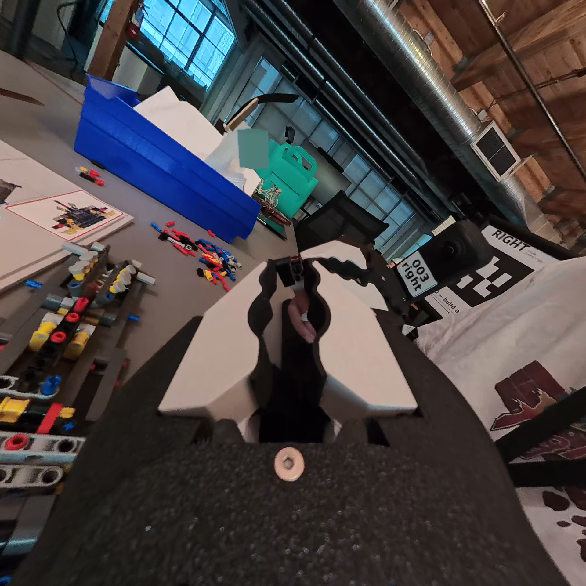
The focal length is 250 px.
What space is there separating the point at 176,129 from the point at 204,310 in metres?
0.43

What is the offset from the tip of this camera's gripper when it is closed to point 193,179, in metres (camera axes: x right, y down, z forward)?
(-0.166, -0.176, 0.257)

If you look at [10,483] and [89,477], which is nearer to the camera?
[89,477]

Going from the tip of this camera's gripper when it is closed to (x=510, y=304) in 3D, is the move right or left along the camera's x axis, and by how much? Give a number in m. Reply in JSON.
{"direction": "right", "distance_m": 0.266}

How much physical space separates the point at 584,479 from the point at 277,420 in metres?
0.23

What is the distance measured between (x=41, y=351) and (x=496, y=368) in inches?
14.96

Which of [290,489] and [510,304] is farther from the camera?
[510,304]

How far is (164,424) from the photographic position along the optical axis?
0.198 feet

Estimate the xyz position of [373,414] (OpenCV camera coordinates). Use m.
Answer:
(0.021, 0.031, 0.064)

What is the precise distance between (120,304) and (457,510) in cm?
24.2

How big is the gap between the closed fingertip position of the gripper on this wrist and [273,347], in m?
0.19

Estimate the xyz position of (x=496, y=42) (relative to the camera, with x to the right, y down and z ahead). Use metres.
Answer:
(2.330, -2.868, 2.812)

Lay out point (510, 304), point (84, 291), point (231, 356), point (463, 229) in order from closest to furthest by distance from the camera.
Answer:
point (231, 356) → point (84, 291) → point (463, 229) → point (510, 304)

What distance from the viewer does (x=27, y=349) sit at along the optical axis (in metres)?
0.14

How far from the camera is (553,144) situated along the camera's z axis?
3078mm

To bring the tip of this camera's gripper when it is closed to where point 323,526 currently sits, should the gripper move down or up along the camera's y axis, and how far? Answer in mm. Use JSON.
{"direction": "down", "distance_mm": 54}

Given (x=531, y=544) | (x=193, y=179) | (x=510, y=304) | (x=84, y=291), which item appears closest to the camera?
(x=531, y=544)

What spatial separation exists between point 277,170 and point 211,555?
1.40m

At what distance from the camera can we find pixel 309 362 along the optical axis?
307 mm

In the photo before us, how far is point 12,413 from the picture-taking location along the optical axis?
0.345 ft

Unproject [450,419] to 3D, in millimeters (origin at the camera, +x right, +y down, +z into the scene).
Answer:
(40, 32, 62)

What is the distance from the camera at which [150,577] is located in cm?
3.7

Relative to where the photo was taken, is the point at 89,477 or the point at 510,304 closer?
the point at 89,477

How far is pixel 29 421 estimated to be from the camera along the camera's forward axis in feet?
0.36

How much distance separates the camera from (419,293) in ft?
0.82

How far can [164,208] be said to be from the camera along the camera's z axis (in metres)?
0.42
